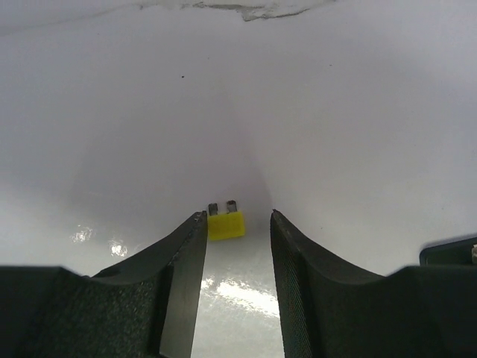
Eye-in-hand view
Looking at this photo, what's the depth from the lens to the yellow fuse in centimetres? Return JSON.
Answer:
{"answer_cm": 15.3}
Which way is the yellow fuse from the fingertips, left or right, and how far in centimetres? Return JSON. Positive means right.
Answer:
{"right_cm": -0.1}
